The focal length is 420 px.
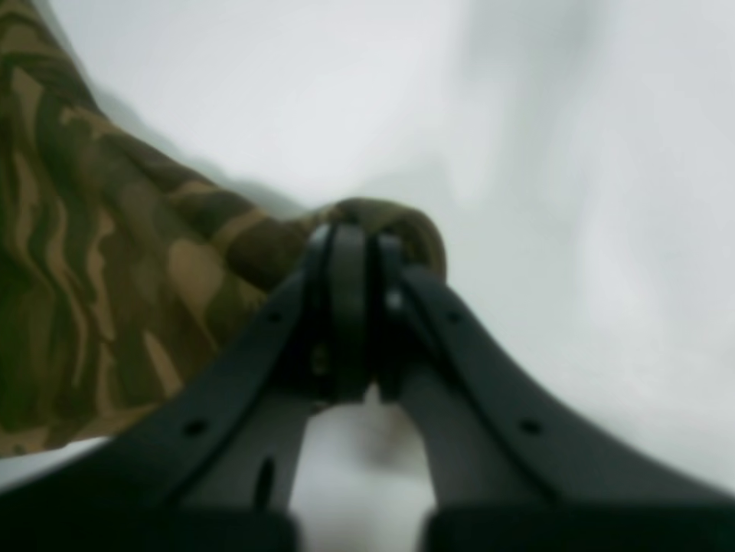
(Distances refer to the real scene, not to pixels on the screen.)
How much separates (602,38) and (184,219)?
0.152m

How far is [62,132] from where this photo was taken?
163 mm

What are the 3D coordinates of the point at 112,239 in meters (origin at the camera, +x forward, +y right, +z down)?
(0.159, -0.097, -0.014)

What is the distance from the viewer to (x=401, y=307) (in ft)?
0.293

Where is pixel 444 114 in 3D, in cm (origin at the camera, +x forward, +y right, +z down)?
(14.6, 2.7, -5.6)

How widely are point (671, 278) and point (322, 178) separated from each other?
4.70 inches

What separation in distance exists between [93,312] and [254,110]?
10.0cm

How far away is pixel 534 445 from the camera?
56 millimetres

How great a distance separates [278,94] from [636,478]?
0.531 ft

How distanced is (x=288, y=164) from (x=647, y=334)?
0.135m

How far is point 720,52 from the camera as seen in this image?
12.5 centimetres

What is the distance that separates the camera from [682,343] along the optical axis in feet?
0.414

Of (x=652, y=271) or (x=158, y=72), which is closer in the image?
(x=652, y=271)

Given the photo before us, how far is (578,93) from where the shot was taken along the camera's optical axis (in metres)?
0.136

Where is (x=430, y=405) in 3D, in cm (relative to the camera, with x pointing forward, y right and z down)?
(8.4, 1.3, 2.6)

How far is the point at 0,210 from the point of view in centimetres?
17.5

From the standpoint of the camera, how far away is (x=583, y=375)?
13.3 cm

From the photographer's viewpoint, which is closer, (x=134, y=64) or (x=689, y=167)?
(x=689, y=167)

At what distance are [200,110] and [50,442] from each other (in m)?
0.145

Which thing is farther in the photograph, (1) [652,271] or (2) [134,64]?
(2) [134,64]

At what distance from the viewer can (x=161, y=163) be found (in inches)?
6.23
